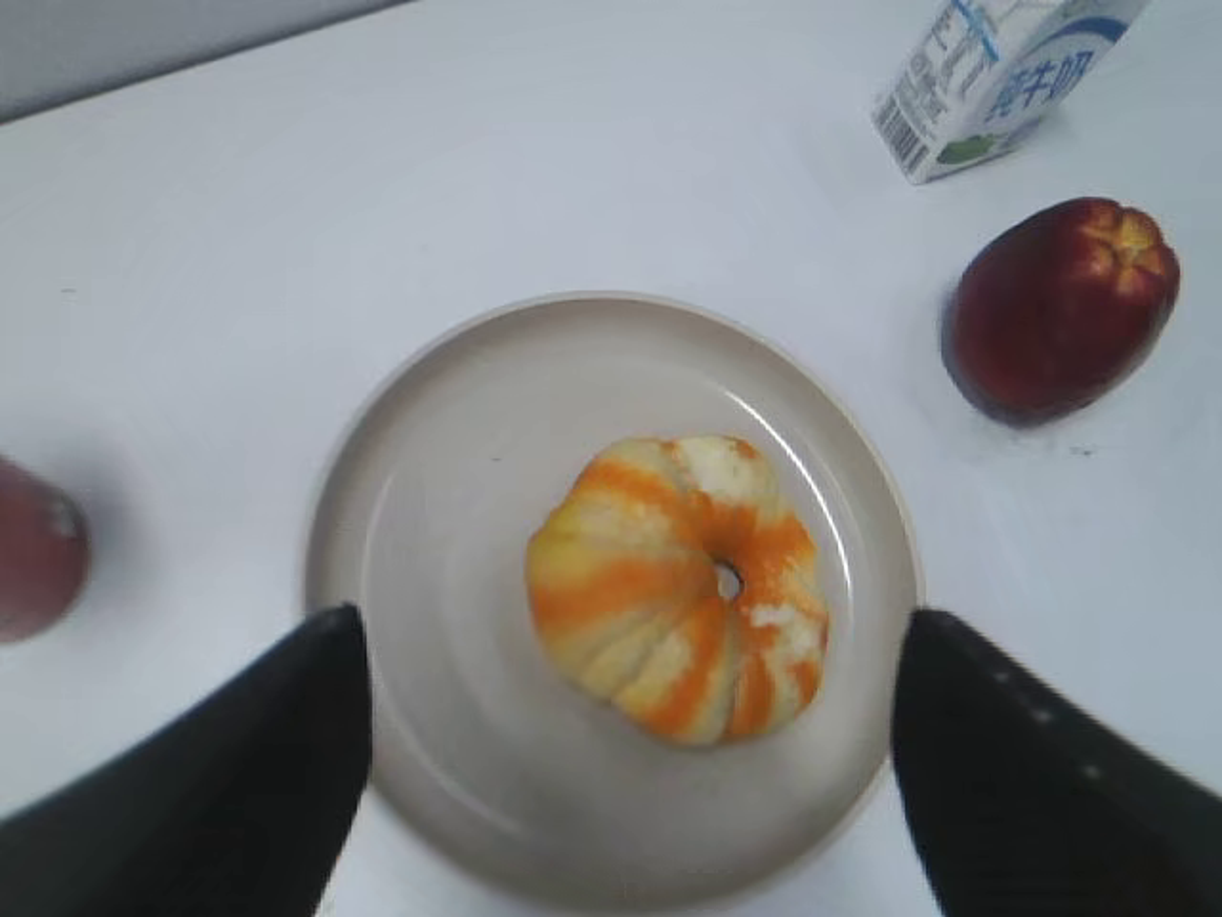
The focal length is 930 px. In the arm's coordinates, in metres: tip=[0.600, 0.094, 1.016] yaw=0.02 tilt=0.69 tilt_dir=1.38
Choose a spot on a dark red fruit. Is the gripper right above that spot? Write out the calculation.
Dark red fruit: pixel (1060, 308)
Going straight down, the gripper lands at: (513, 719)
Gap right in the image ≈ 0.192 m
Gap up in the image ≈ 0.147 m
Image right, in the arm's axes = (cos(yaw), sin(yaw)) = (cos(0.02), sin(0.02)) = (1.000, 0.020)
Image up, in the arm's axes = (-sin(yaw), cos(yaw)) = (-0.020, 1.000)
Move = gap right × image right + gap up × image up = 0.192 × (1.000, 0.020) + 0.147 × (-0.020, 1.000) = (0.189, 0.151) m
New position = tip + move = (0.600, 0.094) + (0.189, 0.151) = (0.789, 0.245) m
Distance to move = √(0.189² + 0.151²) = 0.242 m
Lined up (within 0.02 m)? 0.242 ≥ 0.02, so no
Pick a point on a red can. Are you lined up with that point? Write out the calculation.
Red can: pixel (35, 545)
Going straight down, the gripper lands at: (513, 719)
Gap right in the image ≈ -0.162 m
Gap up in the image ≈ 0.054 m
Image right, in the arm's axes = (cos(yaw), sin(yaw)) = (cos(0.02), sin(0.02)) = (1.000, 0.020)
Image up, in the arm's axes = (-sin(yaw), cos(yaw)) = (-0.020, 1.000)
Move = gap right × image right + gap up × image up = -0.162 × (1.000, 0.020) + 0.054 × (-0.020, 1.000) = (-0.163, 0.051) m
New position = tip + move = (0.600, 0.094) + (-0.163, 0.051) = (0.437, 0.145) m
Distance to move = √((-0.163)² + 0.051²) = 0.171 m
Lined up (within 0.02 m)? 0.171 ≥ 0.02, so no
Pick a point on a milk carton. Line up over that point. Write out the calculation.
Milk carton: pixel (997, 73)
Going straight down, the gripper lands at: (513, 719)
Gap right in the image ≈ 0.181 m
Gap up in the image ≈ 0.251 m
Image right, in the arm's axes = (cos(yaw), sin(yaw)) = (cos(0.02), sin(0.02)) = (1.000, 0.020)
Image up, in the arm's axes = (-sin(yaw), cos(yaw)) = (-0.020, 1.000)
Move = gap right × image right + gap up × image up = 0.181 × (1.000, 0.020) + 0.251 × (-0.020, 1.000) = (0.176, 0.255) m
New position = tip + move = (0.600, 0.094) + (0.176, 0.255) = (0.776, 0.349) m
Distance to move = √(0.176² + 0.255²) = 0.310 m
Lined up to begin with (within 0.02 m)? 0.310 ≥ 0.02, so no
